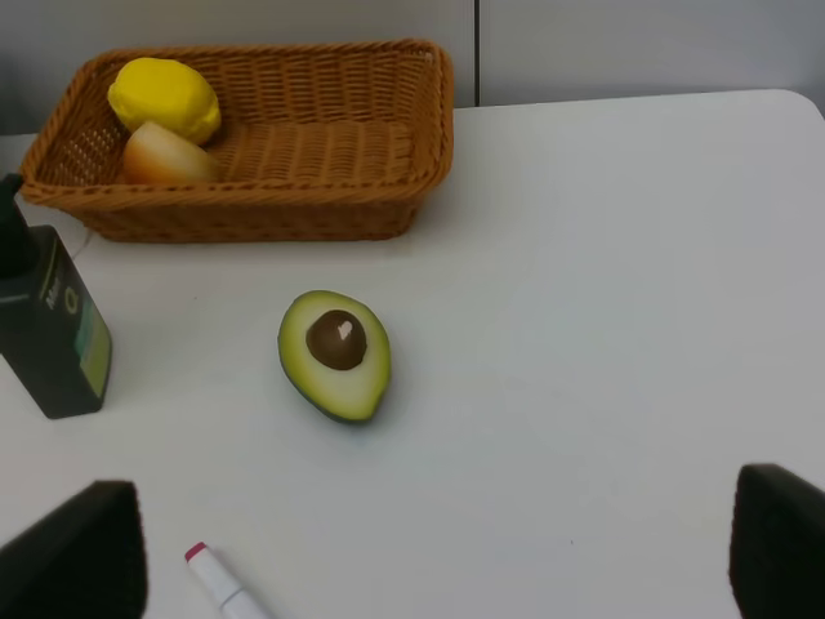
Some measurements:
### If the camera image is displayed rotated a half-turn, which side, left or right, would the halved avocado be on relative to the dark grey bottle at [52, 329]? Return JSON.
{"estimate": "left"}

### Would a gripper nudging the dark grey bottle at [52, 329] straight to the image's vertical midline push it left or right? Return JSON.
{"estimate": "right"}

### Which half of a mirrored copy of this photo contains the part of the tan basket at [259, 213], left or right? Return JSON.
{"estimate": "right"}

